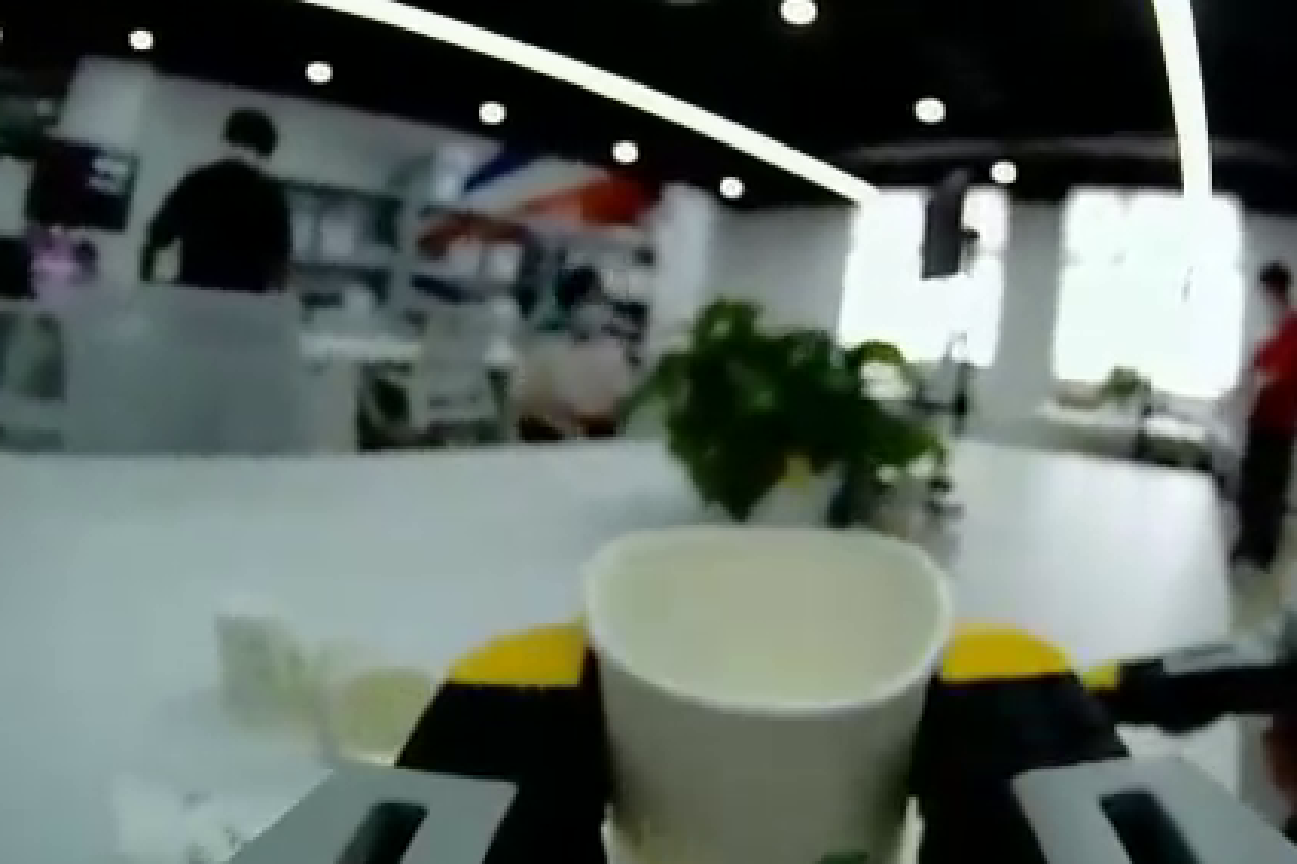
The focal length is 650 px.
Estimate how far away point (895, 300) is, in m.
6.128
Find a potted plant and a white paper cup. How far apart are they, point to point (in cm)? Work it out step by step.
Potted plant: pixel (767, 407), depth ≈ 69.2 cm
White paper cup: pixel (773, 816), depth ≈ 7.3 cm
Offset across the image ≈ 2.3 cm
Depth offset = 69.2 − 7.3 = 61.9 cm
Distance = √(offset across the image² + depth offset²) = √(2.3² + 61.9²) = 61.9 cm
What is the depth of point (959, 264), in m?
2.025
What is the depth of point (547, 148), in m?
5.737
